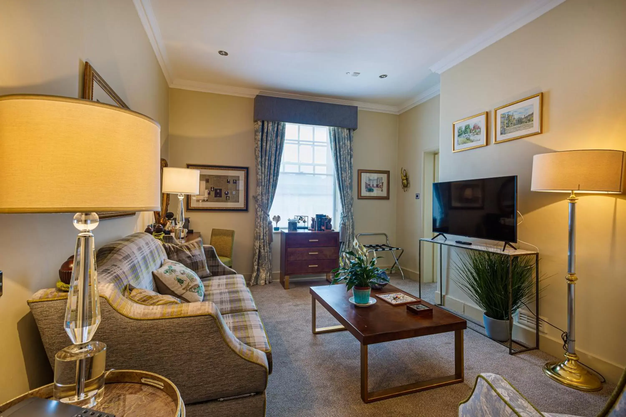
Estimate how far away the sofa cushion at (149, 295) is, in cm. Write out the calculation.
Opposite edges: (125, 287), (180, 302)
Actual size ≈ 27.4 cm
Size in the image = √((180 - 125)² + (302 - 287)²) = 57 px
Focal length ≈ 300 px
Distance from the camera = focal length × actual size / size in the image = 300 × 27.4 / 57 = 144.2 cm
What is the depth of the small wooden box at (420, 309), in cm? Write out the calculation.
Opposite edges: (406, 309), (432, 308)
Actual size ≈ 18.5 cm
Size in the image = √((432 - 406)² + (309 - 308)²) = 26 px
Distance from the camera = focal length × actual size / size in the image = 300 × 18.5 / 26 = 213.5 cm
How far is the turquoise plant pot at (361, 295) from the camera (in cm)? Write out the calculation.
Opposite edges: (352, 289), (370, 289)
Actual size ≈ 14.5 cm
Size in the image = 370 - 352 = 18 px
Distance from the camera = focal length × actual size / size in the image = 300 × 14.5 / 18 = 241.7 cm
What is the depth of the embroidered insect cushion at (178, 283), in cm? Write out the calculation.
Opposite edges: (152, 272), (204, 289)
Actual size ≈ 37.5 cm
Size in the image = √((204 - 152)² + (289 - 272)²) = 55 px
Distance from the camera = focal length × actual size / size in the image = 300 × 37.5 / 55 = 204.5 cm
